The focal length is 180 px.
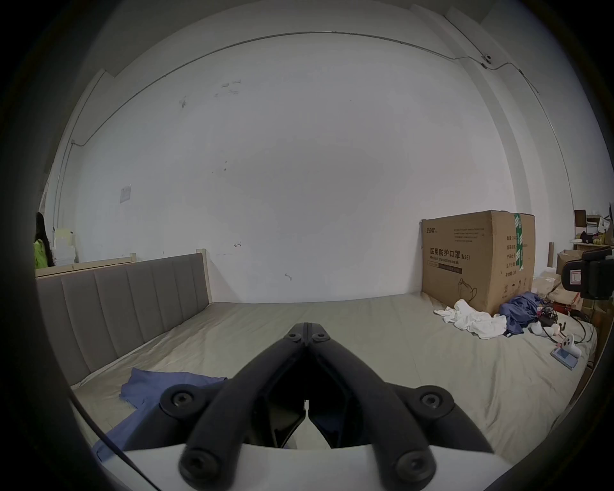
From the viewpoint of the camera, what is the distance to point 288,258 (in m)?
1.13

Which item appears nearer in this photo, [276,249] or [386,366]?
[386,366]

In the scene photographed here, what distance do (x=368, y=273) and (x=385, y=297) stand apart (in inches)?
7.44

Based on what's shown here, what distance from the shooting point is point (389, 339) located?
1.922 feet

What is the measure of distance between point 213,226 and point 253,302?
0.59 metres

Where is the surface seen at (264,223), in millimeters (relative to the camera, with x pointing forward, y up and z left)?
(1127, 142, 270)

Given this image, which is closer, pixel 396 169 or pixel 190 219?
pixel 396 169

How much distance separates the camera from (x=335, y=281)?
1.12 m

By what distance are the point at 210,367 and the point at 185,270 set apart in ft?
2.11

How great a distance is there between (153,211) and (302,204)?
127.0 centimetres

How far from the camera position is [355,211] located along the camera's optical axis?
3.592ft

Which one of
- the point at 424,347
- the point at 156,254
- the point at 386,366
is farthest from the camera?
the point at 156,254

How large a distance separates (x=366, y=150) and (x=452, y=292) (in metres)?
1.02

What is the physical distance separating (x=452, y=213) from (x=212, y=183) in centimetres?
175.8

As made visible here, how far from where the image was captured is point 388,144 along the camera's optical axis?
41.51 inches

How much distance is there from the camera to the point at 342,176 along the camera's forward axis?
1087mm

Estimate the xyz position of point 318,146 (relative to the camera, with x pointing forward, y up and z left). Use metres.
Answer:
(1.085, 0.660, -0.070)

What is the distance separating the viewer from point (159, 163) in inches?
44.99

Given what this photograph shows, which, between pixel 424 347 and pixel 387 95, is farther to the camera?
pixel 387 95

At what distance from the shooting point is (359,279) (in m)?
1.11

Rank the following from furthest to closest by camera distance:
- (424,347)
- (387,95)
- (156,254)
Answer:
(156,254) > (387,95) > (424,347)

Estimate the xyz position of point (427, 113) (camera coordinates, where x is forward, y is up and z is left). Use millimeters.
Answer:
(1006, 1087, -984)

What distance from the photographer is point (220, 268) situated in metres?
1.15
